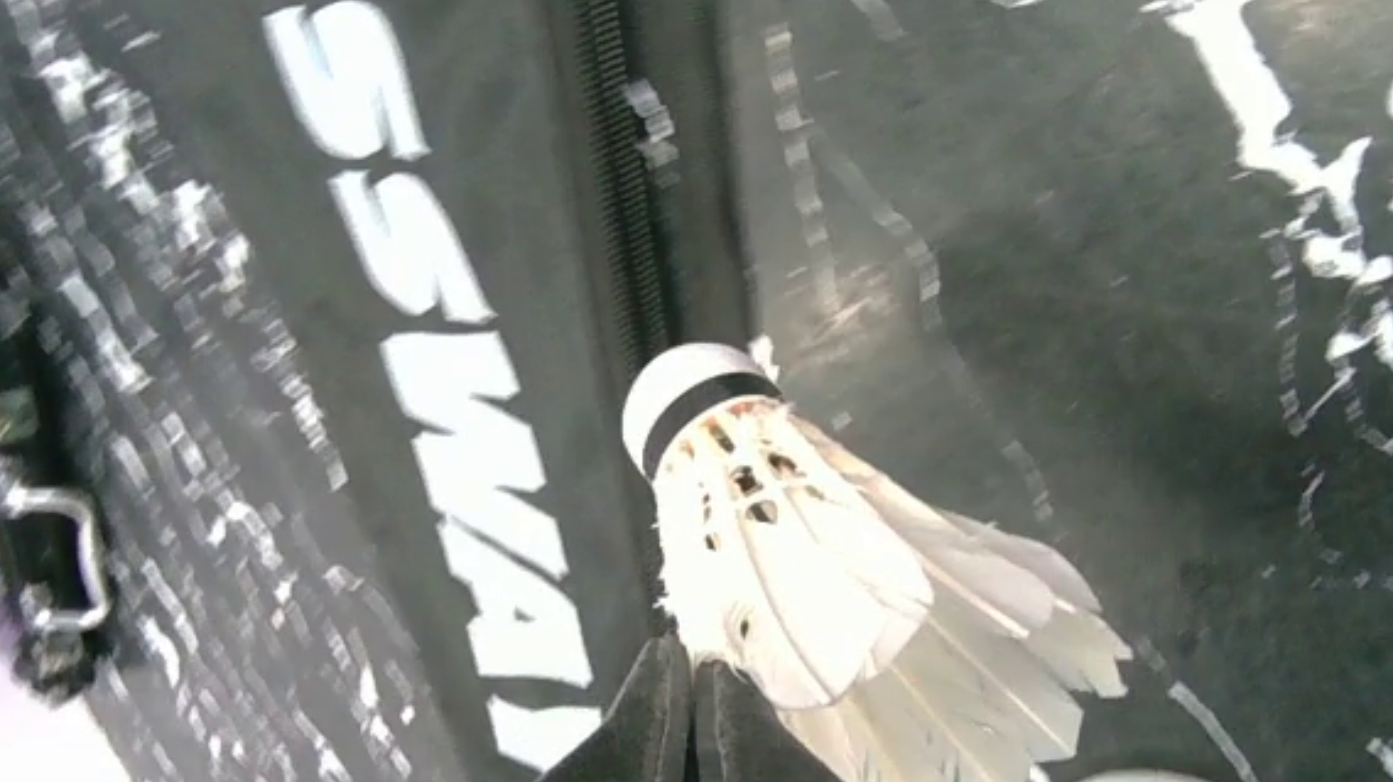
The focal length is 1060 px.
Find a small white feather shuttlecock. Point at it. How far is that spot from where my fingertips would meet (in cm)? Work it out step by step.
Where the fingertips would meet: pixel (696, 665), depth ≈ 14.9 cm
Small white feather shuttlecock: pixel (911, 628), depth ≈ 14.7 cm
Ahead = object depth − fingertip depth = 14.7 − 14.9 = -0.2 cm
Right of the fingertips ≈ 3.0 cm
Down from the fingertips ≈ -0.5 cm
Distance = √(ahead² + right² + down²) = √((-0.2)² + 3.0² + (-0.5)²) = 3.0 cm
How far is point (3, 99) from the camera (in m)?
0.43
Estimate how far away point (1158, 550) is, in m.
0.18
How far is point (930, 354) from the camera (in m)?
0.20
